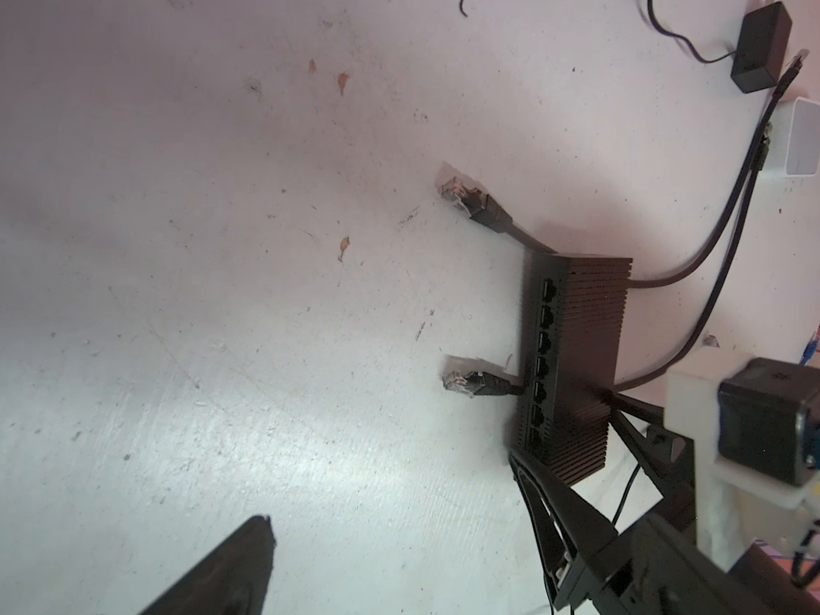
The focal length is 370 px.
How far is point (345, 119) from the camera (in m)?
0.160
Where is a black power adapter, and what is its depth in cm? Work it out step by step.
Position in the image: (766, 24)
Edge pixels: (738, 42), (785, 52)
Apparent size = √((785 - 738)² + (52 - 42)²) = 48 px
True size ≈ 3.8 cm
Distance = focal length · true size / apparent size = 370 · 3.8 / 48 = 29.3 cm
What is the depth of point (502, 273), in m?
0.223
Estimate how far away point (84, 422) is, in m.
0.131
